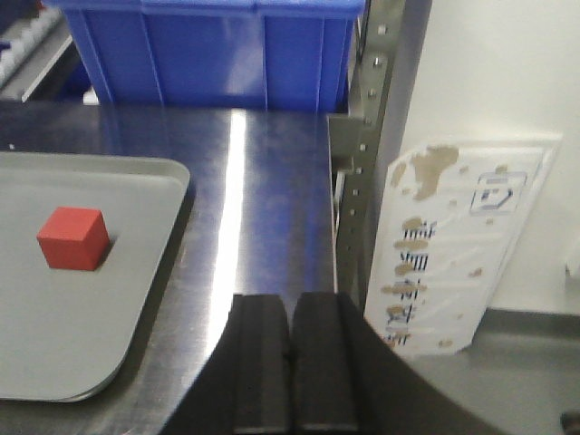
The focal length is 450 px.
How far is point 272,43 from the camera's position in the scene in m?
0.526

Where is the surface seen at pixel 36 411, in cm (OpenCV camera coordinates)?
(-15.0, 12.5, 27.0)

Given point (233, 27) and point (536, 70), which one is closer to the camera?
point (233, 27)

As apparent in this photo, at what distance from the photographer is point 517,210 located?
93.0 cm

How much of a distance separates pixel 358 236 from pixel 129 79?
0.525 m

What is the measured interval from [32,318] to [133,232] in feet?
0.330

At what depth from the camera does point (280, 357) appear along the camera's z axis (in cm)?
8.9

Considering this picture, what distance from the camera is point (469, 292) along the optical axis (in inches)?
42.26

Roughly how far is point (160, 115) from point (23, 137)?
153 mm

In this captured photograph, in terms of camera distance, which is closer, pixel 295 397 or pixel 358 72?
pixel 295 397

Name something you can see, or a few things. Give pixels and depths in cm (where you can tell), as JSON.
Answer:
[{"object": "stained white sheet", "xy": [462, 246], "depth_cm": 97.8}, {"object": "perforated upright post", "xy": [362, 154]}]

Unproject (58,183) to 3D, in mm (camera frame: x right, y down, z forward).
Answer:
(-221, -19, 435)

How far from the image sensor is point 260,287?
13.70 inches

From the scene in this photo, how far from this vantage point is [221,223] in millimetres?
405

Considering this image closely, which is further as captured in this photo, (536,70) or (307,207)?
(536,70)

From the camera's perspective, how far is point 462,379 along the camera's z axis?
3.835ft

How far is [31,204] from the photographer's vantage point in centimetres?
41.2

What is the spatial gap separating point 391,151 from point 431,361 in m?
0.639
